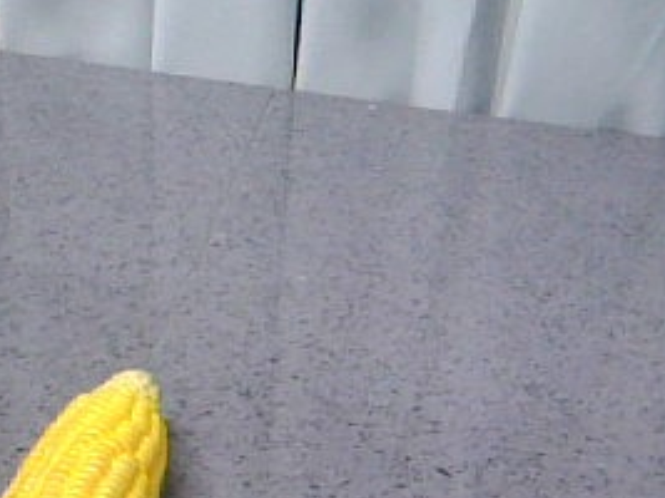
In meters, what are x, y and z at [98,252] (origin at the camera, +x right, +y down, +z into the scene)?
(-0.110, 0.002, 0.574)

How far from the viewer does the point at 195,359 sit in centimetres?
50.3

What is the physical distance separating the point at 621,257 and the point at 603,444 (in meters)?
0.161

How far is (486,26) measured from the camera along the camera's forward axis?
746 mm

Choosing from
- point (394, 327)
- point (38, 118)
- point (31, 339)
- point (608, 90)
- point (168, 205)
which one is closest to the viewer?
point (31, 339)

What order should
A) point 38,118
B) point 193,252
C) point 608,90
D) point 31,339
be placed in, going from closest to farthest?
point 31,339 < point 193,252 < point 38,118 < point 608,90

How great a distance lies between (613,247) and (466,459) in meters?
0.203

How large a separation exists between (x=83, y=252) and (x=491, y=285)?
0.192 metres

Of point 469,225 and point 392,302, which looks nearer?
point 392,302

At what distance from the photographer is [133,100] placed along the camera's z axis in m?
0.734

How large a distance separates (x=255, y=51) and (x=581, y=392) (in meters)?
0.351

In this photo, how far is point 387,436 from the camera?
46.9 centimetres

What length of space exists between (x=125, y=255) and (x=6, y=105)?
183 millimetres

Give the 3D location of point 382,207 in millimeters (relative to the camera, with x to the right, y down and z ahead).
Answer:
(26, -21, 642)

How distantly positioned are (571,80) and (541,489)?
14.09 inches

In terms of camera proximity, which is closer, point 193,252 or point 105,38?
point 193,252

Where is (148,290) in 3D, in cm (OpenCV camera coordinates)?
(-8.3, 1.8, 54.9)

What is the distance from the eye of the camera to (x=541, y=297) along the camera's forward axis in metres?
0.574

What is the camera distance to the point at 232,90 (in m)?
0.764

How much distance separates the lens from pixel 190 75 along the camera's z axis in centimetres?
78.0

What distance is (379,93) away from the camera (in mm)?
771

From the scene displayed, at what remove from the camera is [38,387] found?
47.8 cm

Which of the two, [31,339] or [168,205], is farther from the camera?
[168,205]
